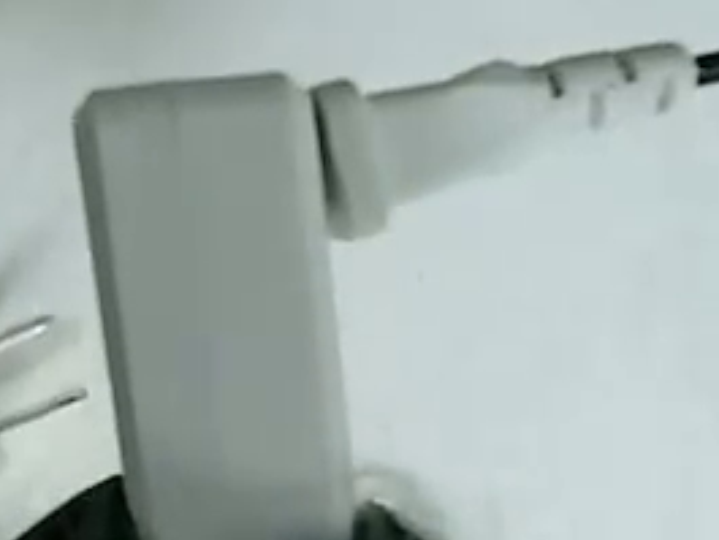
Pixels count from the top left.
direct distance the white socket block near 212,326–the surface at 280,6 = 4.3 inches.
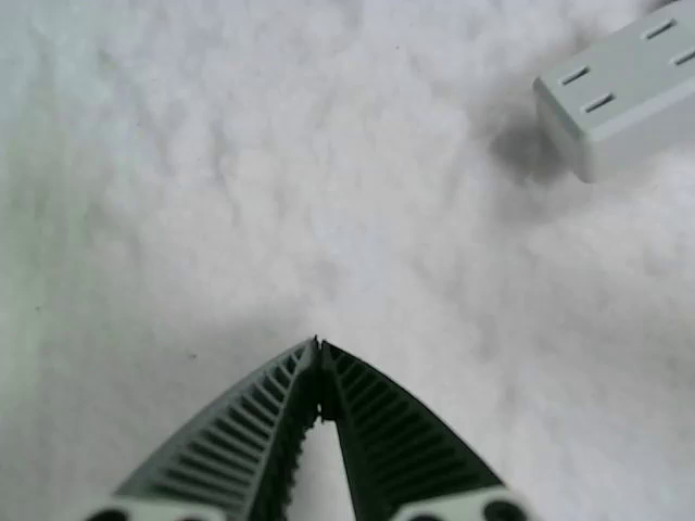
direct distance the surface at 483,325–the surface at 136,456 = 3.7 inches.
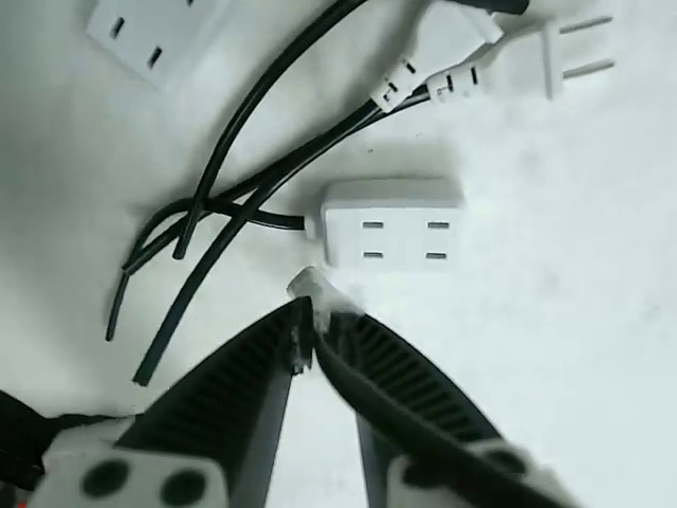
direct distance the surface at 116,163–the white outlet block near 391,222 = 4.1 inches.
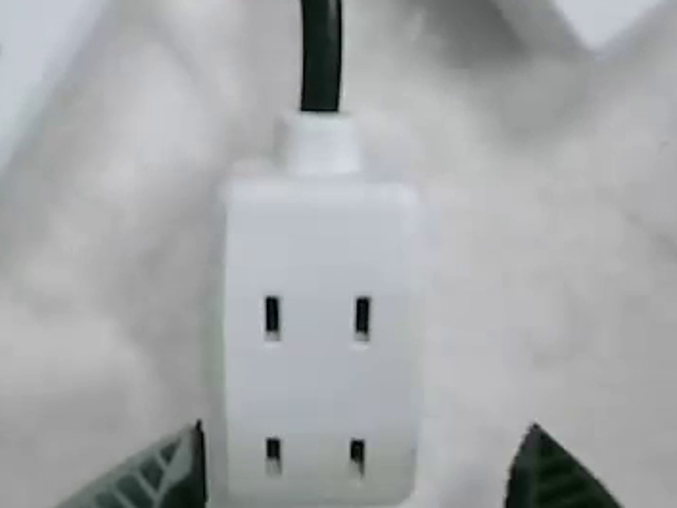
direct distance the surface at 135,397–the surface at 371,344 = 1.5 inches.
